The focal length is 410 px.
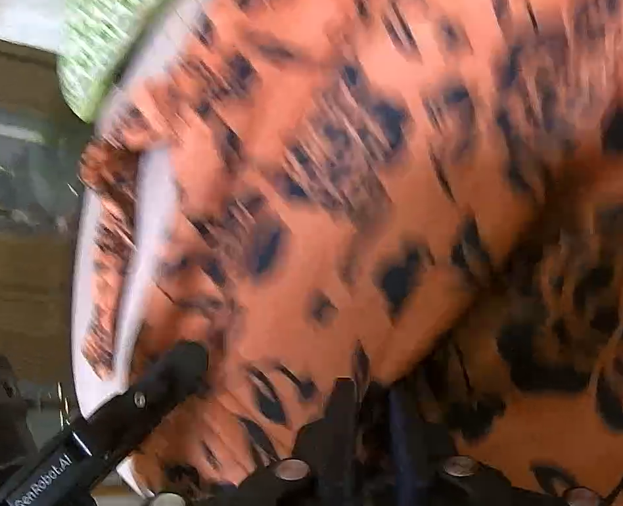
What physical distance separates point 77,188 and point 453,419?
1329 millimetres

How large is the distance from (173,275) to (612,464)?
0.250 meters

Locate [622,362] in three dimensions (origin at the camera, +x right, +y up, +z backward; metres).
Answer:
(0.093, -0.032, -0.093)

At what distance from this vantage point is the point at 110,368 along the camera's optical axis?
1.360ft

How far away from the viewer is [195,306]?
24.8cm

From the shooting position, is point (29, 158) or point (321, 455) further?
point (29, 158)

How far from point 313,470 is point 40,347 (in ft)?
4.313

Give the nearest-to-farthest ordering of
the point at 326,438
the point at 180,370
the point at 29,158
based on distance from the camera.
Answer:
the point at 326,438
the point at 180,370
the point at 29,158

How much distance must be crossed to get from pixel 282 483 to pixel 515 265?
0.099 meters

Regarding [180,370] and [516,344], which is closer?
[516,344]

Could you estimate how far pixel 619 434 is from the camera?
8.8 centimetres

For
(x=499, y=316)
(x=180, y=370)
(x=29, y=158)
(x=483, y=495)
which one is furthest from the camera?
(x=29, y=158)

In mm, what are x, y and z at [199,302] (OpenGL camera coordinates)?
(-71, -30, -247)

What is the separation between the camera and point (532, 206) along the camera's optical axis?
11.4cm

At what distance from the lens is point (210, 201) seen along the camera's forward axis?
0.800ft

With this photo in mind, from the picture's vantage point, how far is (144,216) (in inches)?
16.07

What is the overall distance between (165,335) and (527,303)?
22.2cm

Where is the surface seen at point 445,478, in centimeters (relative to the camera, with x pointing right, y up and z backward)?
(2.7, -4.6, -7.0)

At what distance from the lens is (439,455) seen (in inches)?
3.12

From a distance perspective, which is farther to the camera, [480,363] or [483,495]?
[480,363]

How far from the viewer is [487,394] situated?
124 millimetres

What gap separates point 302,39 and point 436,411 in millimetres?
217

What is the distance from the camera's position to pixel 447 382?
0.134 m
